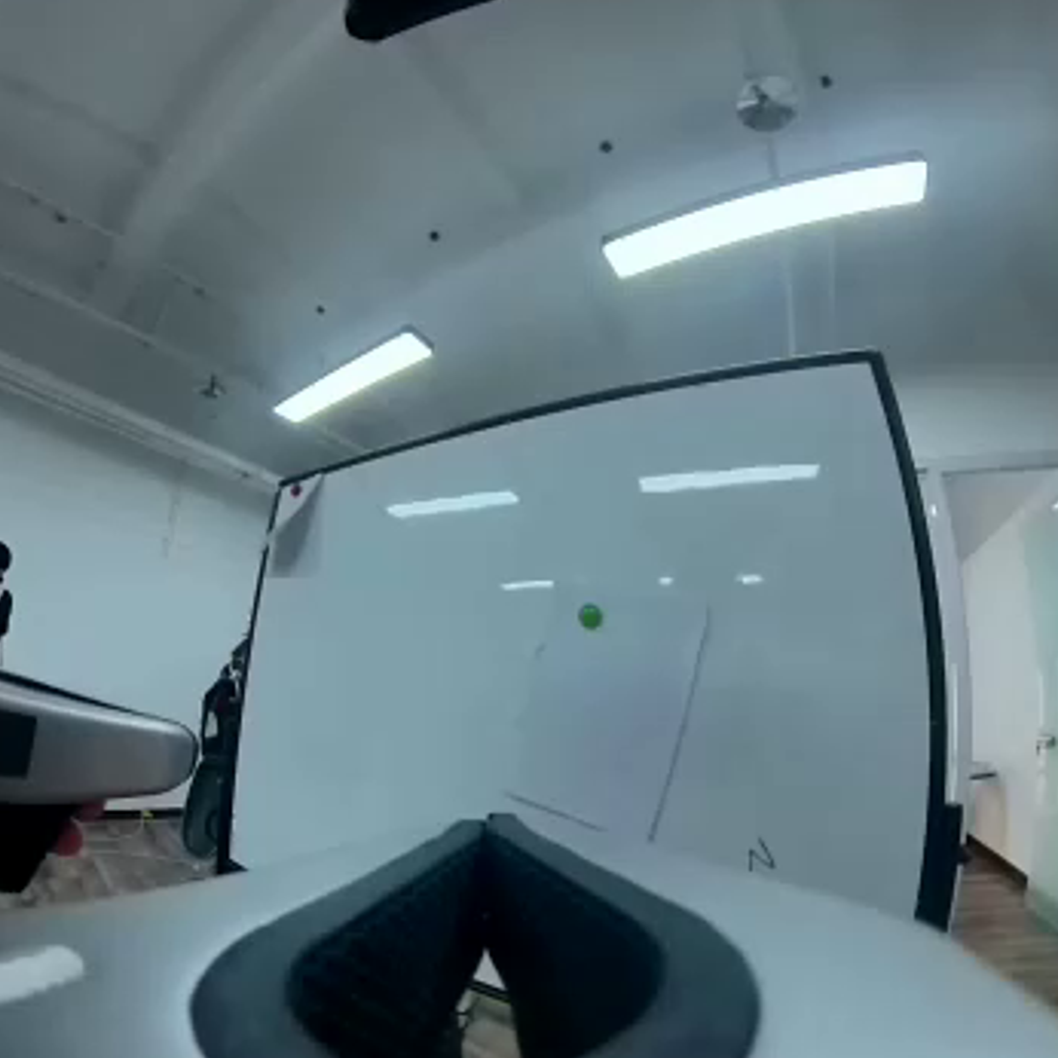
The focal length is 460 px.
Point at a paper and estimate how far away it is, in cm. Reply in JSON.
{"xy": [613, 680], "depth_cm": 56.3}
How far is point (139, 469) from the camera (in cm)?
335.3
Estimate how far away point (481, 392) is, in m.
3.399
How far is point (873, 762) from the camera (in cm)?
39.2
